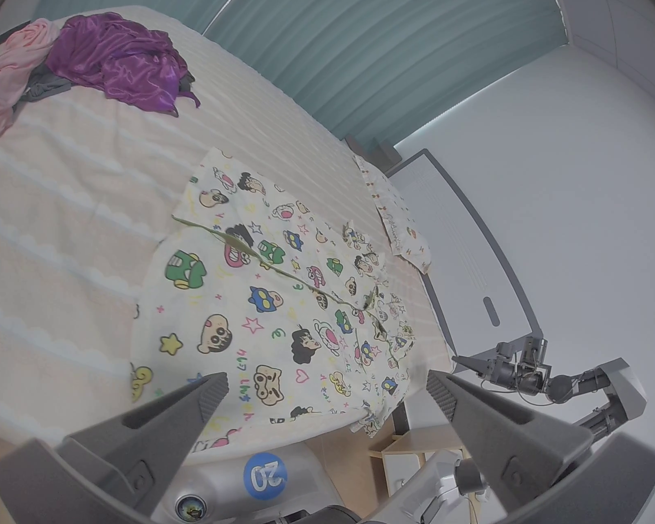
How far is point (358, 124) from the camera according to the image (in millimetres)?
1569

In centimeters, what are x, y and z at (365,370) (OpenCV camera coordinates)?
(7.6, 21.3, 38.1)

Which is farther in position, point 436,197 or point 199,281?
point 436,197

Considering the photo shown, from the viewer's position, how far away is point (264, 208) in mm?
383

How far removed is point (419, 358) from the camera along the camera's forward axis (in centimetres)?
61.2

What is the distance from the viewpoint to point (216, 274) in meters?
0.247

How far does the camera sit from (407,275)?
91.5 centimetres

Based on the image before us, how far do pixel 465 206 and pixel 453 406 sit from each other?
4.473 feet

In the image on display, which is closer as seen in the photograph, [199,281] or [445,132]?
[199,281]

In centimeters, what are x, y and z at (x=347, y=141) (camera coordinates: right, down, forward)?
(16.5, -101.4, 164.3)

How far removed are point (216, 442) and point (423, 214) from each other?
1.443 metres

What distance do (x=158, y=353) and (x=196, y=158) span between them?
0.321m

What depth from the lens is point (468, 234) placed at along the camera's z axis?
41.67 inches

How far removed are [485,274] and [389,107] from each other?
1.438m

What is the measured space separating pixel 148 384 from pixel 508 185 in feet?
5.197

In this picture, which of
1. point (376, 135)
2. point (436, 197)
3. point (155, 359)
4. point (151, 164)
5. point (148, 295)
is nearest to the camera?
point (155, 359)

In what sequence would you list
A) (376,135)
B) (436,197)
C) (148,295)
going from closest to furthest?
(148,295)
(436,197)
(376,135)

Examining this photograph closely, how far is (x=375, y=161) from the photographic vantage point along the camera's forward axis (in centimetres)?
167.7

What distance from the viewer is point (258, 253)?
31.6 centimetres

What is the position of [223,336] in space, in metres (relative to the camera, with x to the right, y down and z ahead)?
(-0.120, 0.085, 0.217)

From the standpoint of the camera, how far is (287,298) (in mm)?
323

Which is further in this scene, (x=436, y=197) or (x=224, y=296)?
(x=436, y=197)

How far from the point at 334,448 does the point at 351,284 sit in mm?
722
